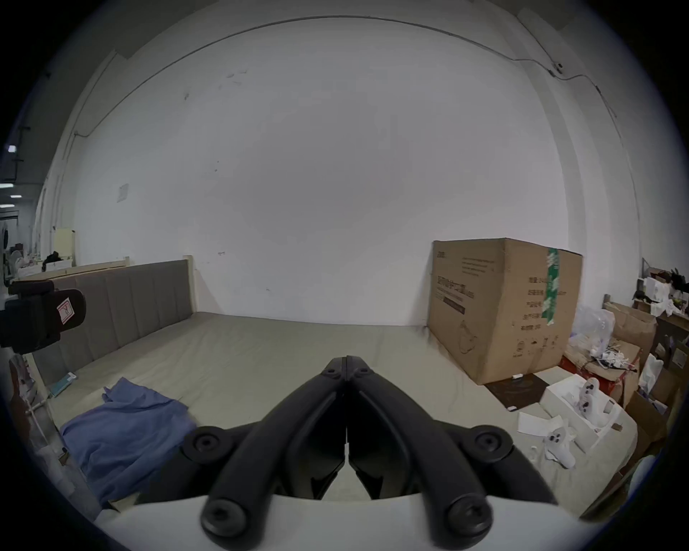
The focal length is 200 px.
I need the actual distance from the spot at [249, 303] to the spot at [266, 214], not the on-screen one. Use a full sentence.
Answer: Taking depth into account, the spot at [249, 303] and the spot at [266, 214] are 53.7 cm apart.
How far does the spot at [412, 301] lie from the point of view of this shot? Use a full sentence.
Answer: From the viewpoint of this photo, the spot at [412, 301] is 112.3 cm away.
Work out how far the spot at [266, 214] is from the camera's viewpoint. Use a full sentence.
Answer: The spot at [266, 214] has a depth from the camera of 107.4 cm.
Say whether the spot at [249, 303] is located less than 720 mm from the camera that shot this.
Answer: no
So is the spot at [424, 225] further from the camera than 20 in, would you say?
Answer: yes
